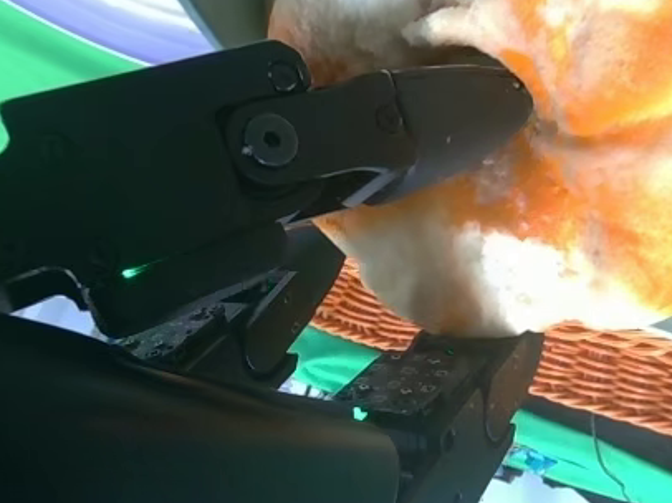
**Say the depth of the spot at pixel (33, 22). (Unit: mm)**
328 millimeters

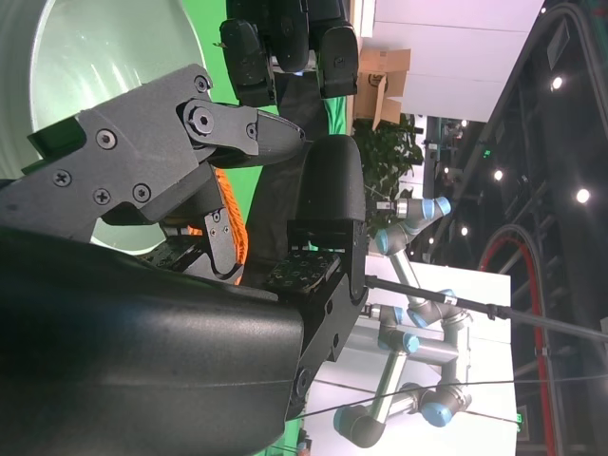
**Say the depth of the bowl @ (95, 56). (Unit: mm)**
306 millimeters

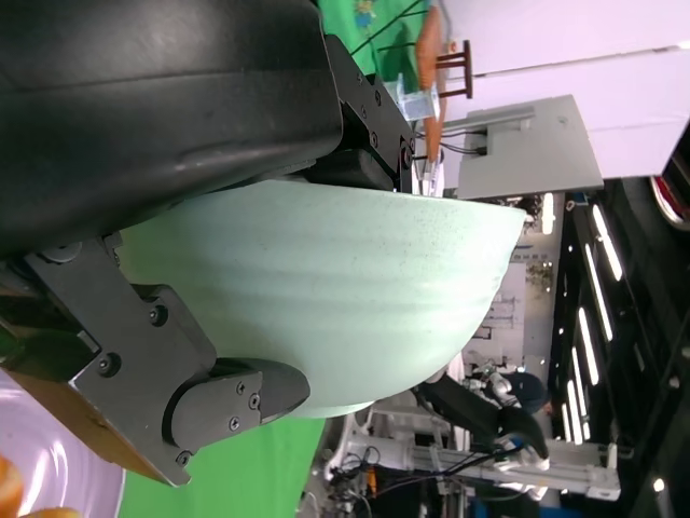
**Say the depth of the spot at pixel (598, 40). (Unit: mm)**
1456 millimeters

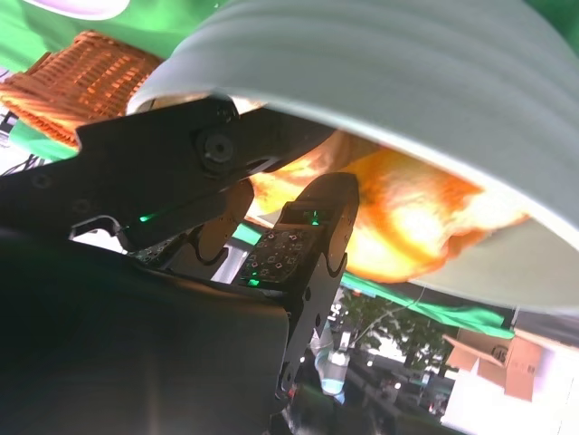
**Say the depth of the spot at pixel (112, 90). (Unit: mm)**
258 millimeters

